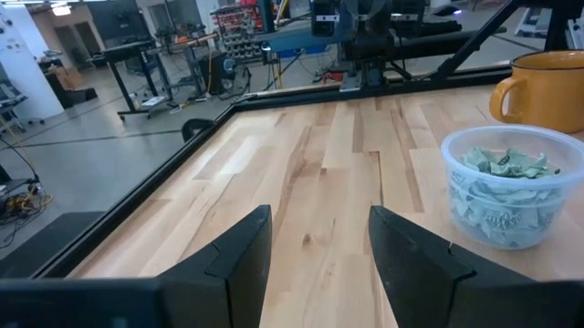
- Along the gripper's forward direction, how far do the fingertips have left to the amber mug? Roughly is fine.
- Approx. 11 in.
- Does the amber mug lie on the left-hand or right-hand side of the gripper?
- Right.
